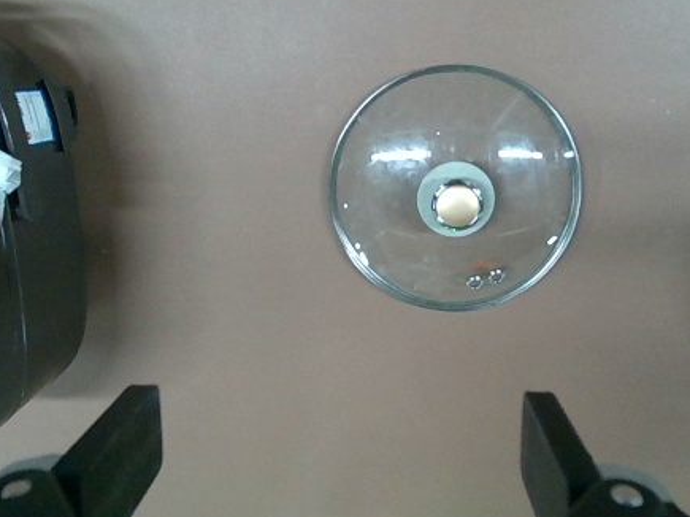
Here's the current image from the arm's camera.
the lid at 456,170 forward offset from the gripper tips along the approach axis (inches) = 15.6
gripper line-up move for the lid at 456,170 (inches; use signs: + is right and down) = 3.0, -1.9
